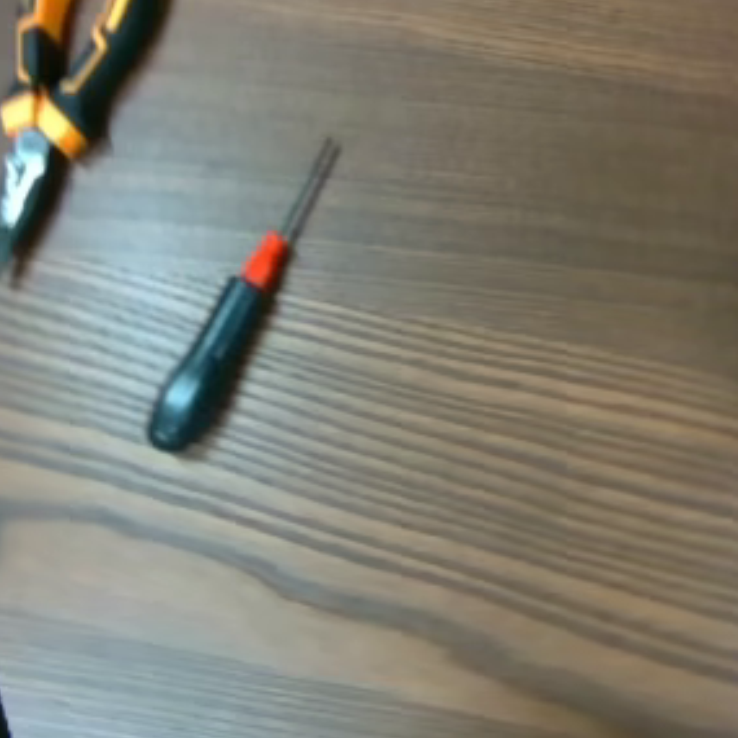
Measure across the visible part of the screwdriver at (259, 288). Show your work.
Physical size ≈ 13.7 cm
Opposite edges: (162, 450), (330, 170)
Size in pixels = √((330 - 162)² + (450 - 170)²) = 327 px
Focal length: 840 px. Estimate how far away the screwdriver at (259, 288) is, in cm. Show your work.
Depth = focal length · physical size / size in pixels = 840 · 13.7 / 327 = 35.2 cm
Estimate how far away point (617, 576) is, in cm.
32.9
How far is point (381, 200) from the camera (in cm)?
35.7
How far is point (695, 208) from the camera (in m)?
0.346
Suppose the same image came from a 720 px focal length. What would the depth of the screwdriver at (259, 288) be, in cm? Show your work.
Depth = focal length · physical size / size in pixels = 720 · 13.7 / 327 = 30.2 cm
